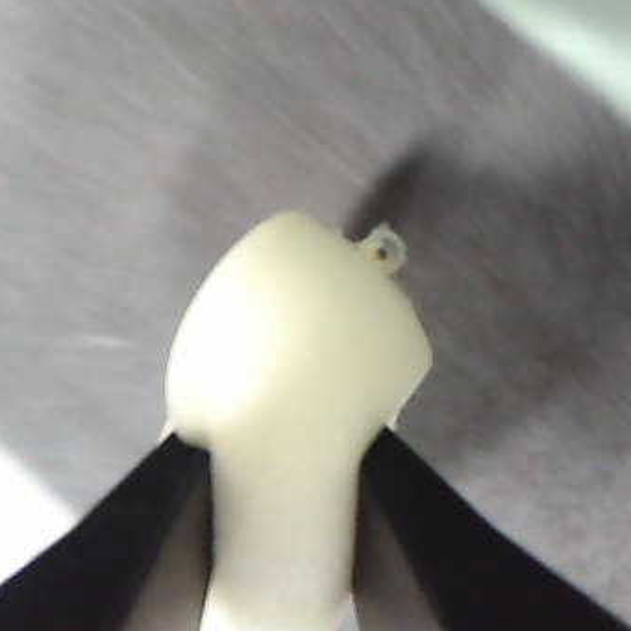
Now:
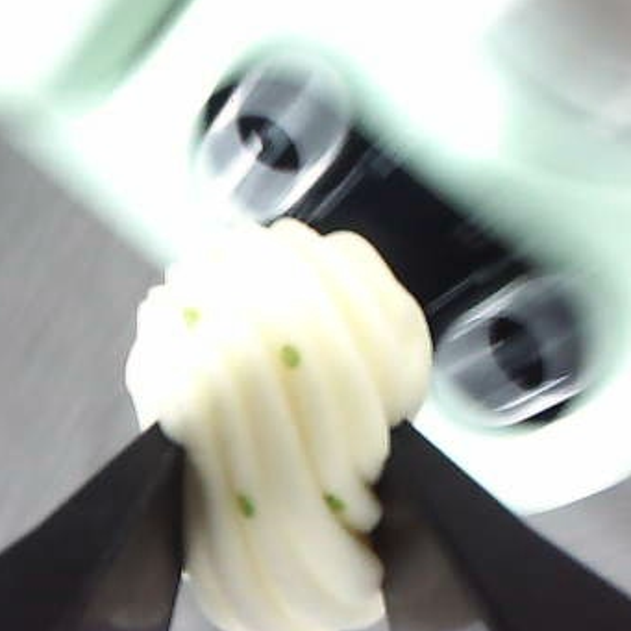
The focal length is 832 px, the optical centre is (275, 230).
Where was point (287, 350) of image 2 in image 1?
moved
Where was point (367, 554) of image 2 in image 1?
moved
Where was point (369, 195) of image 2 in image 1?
out of view
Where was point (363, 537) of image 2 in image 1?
moved
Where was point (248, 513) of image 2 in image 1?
moved
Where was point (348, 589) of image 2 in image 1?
moved
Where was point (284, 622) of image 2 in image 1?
moved
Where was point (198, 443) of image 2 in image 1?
moved
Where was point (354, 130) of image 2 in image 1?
out of view
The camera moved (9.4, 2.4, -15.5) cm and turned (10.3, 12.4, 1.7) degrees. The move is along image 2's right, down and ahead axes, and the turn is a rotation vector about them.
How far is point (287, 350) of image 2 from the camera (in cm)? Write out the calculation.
Same point in image 1: it moved, so can't triangulate
Depth by eye ≈ 10.8 cm
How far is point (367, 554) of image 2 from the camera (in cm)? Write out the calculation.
Same point in image 1: it moved, so can't triangulate
Depth by eye ≈ 10.7 cm
